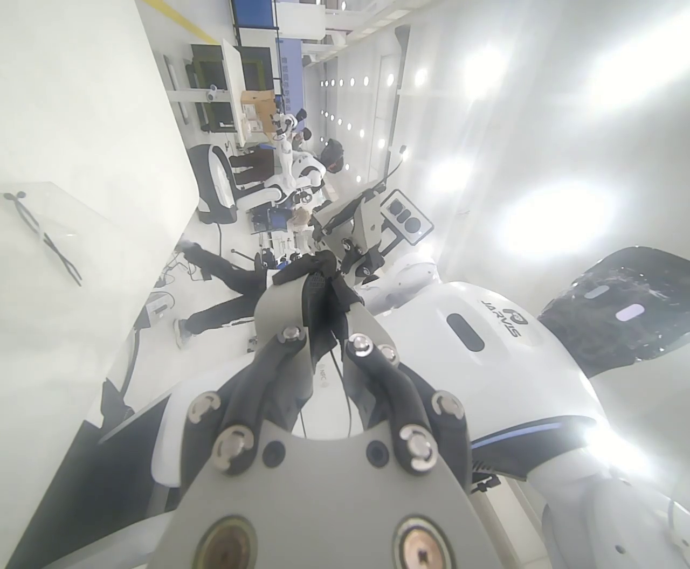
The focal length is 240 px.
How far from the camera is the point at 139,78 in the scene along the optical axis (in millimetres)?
438

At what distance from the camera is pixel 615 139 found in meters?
2.65

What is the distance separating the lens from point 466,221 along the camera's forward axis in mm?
4298

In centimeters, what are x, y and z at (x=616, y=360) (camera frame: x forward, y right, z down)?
(39.7, 47.0, 12.8)

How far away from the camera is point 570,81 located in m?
2.87

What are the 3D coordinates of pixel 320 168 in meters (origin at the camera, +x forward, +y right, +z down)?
(2.522, -0.119, -1.198)

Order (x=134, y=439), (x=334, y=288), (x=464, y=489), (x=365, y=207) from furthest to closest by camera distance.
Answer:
(x=134, y=439), (x=365, y=207), (x=334, y=288), (x=464, y=489)

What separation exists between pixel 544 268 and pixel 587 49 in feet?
8.34

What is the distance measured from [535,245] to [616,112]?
5.201 feet

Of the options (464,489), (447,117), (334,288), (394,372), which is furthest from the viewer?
(447,117)

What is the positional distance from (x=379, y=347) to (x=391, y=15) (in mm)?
6947

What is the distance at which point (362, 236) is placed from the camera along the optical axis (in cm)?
19.0

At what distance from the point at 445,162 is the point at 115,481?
5319 millimetres

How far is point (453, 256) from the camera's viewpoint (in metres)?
4.65

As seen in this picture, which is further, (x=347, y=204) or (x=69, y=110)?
(x=69, y=110)

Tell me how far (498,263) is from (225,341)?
4.28 m

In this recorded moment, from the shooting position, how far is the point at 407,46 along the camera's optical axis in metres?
4.61

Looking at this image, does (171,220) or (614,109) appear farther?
(614,109)

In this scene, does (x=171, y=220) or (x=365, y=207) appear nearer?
(x=365, y=207)

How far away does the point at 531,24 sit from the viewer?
3.08m

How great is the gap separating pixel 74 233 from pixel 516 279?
4.76 m

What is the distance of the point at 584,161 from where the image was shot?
9.486 ft

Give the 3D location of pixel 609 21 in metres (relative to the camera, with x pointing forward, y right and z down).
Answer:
(2.547, 2.945, -2.765)
